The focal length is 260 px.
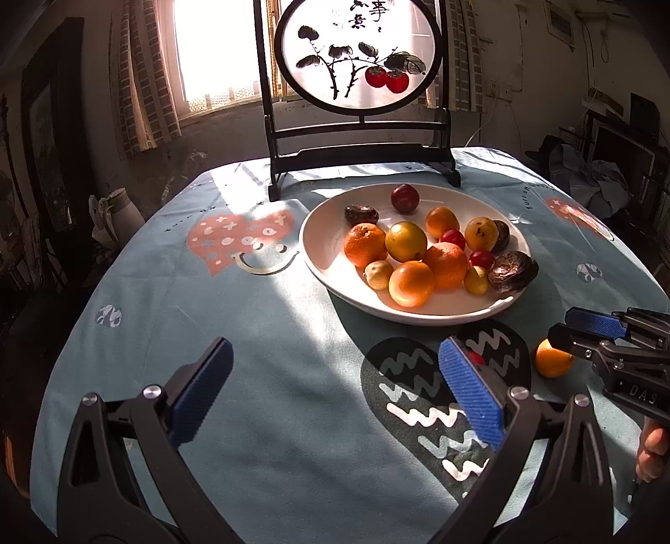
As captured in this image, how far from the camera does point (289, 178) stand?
20.13 inches

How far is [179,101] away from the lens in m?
0.825

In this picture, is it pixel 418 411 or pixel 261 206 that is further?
pixel 261 206

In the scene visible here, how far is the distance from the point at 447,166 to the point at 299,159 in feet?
0.979

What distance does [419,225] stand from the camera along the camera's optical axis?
324 millimetres

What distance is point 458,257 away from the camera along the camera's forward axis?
211 millimetres

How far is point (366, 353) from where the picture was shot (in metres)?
0.194

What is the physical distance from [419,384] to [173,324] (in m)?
0.232

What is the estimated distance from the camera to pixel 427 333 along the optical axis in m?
0.199

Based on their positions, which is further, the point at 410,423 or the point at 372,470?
the point at 410,423

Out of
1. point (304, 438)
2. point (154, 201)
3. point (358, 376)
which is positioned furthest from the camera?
point (154, 201)

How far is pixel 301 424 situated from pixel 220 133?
3.745ft

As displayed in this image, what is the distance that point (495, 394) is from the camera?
0.066 metres

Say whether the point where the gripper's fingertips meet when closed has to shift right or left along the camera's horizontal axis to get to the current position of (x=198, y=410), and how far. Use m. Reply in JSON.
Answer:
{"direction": "left", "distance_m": 0.049}

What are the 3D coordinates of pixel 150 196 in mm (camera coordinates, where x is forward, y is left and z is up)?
(1042, 953, 353)

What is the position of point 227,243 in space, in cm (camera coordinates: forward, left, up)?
(31.8, 14.2, 2.9)

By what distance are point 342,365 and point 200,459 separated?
0.132 metres

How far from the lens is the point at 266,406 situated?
6.34 inches

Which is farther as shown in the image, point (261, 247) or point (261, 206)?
point (261, 206)

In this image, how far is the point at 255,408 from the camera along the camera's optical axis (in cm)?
15.9

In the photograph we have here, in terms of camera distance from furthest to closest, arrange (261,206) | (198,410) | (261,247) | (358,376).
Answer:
(261,206) → (261,247) → (358,376) → (198,410)

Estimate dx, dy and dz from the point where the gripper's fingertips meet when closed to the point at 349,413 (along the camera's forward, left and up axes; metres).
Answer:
(0.026, -0.010, -0.067)

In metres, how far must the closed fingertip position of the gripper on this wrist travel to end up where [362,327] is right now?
0.086

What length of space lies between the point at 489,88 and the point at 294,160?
1.104m

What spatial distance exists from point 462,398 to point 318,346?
0.440 ft

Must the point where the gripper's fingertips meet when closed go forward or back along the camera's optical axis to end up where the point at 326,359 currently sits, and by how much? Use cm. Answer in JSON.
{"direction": "forward", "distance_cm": 6.1}

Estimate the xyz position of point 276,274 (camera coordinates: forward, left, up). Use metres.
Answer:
(0.272, 0.063, -0.010)
